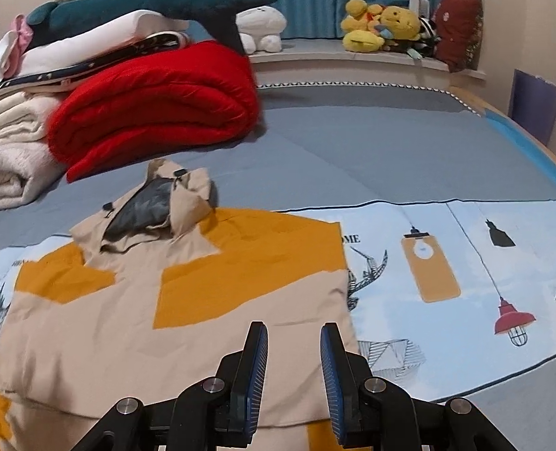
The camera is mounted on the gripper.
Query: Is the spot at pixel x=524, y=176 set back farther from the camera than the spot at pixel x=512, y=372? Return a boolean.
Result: True
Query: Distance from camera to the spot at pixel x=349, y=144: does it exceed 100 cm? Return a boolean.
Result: False
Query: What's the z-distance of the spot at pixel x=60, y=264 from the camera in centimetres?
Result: Roughly 39.2 cm
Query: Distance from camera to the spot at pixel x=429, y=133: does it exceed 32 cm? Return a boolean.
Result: True
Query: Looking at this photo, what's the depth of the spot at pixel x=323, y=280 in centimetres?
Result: Roughly 30.7 cm
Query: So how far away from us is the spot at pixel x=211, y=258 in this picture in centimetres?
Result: Roughly 37.3 cm
